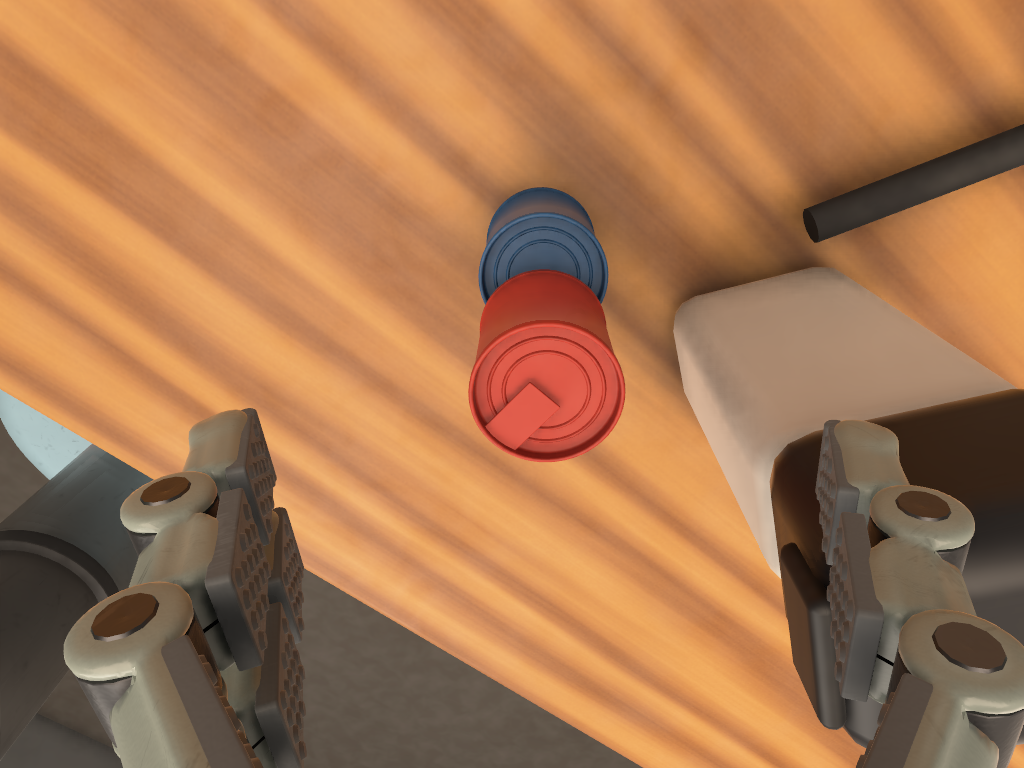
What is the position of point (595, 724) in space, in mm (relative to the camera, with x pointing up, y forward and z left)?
(-242, 462, -59)

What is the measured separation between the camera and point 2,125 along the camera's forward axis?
29.3 centimetres

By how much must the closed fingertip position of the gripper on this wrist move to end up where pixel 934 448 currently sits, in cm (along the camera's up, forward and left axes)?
(0.4, 1.6, -9.7)

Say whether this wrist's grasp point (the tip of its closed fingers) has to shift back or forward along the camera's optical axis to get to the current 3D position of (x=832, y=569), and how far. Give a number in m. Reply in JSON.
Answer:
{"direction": "back", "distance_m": 0.033}

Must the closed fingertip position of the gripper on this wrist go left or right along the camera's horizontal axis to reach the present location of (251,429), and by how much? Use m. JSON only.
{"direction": "left", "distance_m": 0.060}

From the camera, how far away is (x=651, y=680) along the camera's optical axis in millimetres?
441

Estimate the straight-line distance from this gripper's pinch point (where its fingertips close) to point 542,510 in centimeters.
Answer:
24.3

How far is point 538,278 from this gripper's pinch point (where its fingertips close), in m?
0.119

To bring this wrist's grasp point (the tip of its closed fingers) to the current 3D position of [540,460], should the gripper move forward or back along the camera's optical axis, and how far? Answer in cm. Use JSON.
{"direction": "forward", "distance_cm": 8.0}

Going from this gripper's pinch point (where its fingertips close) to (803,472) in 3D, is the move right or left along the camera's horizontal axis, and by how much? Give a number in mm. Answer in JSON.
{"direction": "right", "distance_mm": 69}

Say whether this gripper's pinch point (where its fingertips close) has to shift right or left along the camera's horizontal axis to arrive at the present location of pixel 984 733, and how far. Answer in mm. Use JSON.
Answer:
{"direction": "right", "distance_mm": 50}

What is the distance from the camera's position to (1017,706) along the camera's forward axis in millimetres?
77

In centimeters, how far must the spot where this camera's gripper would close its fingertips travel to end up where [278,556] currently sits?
5.8

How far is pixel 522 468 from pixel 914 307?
217mm

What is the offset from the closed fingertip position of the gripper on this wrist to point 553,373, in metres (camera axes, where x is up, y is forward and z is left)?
(0.024, 0.069, -0.007)

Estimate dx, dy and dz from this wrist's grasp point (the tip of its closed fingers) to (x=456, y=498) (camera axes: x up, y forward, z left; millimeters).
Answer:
(-47, 234, 39)

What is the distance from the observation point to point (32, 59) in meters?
0.281

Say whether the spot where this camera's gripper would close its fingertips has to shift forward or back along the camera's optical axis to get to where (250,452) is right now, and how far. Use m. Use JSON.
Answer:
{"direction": "back", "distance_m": 0.020}

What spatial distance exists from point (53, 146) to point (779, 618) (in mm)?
474

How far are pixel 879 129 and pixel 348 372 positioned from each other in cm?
27.6
